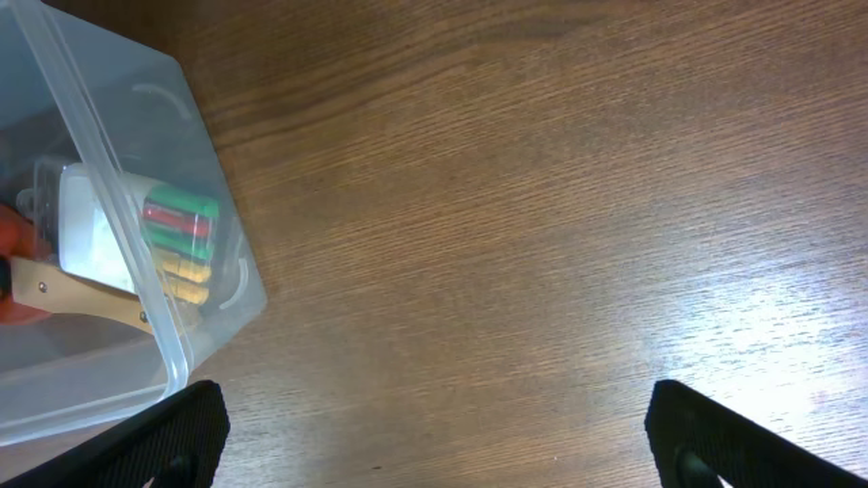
| the container at (137, 283) lateral offset from jaws | Left: 121 mm. |
| forward gap from the fingertips along the tool axis to the container at (137, 283) | 84 mm. |
